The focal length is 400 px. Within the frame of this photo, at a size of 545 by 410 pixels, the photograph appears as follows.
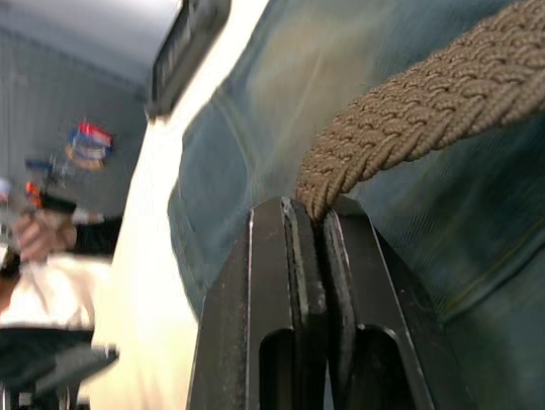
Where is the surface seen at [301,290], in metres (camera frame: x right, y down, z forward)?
(0.005, 0.013, 0.062)

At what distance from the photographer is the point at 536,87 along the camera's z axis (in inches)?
2.39

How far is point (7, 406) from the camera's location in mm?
223

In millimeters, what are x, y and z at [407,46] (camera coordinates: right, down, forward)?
(52, -62, 148)

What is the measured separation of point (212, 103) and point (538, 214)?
30.4 cm

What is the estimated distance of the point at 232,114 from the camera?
0.308m

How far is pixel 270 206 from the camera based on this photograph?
0.268 ft

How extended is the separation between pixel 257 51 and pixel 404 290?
0.930 feet

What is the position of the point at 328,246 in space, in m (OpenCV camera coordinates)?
(0.010, 0.007, 0.072)

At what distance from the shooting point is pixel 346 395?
62 millimetres

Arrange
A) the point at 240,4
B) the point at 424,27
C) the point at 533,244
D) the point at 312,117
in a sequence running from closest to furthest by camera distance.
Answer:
the point at 533,244 < the point at 424,27 < the point at 312,117 < the point at 240,4

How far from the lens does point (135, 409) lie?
0.355 metres

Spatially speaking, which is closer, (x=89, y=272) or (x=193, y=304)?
(x=193, y=304)

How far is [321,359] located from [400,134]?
0.042 metres

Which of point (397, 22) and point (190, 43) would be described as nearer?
point (397, 22)

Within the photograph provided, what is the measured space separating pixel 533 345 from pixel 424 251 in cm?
3.5

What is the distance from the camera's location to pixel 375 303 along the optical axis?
60mm

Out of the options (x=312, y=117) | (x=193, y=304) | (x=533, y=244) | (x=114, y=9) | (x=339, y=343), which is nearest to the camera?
(x=339, y=343)

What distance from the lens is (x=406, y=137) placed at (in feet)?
0.233

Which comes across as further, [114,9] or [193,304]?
[114,9]

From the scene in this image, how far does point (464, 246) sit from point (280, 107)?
0.159 metres

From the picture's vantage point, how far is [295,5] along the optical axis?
0.889 feet

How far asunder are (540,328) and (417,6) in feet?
0.398
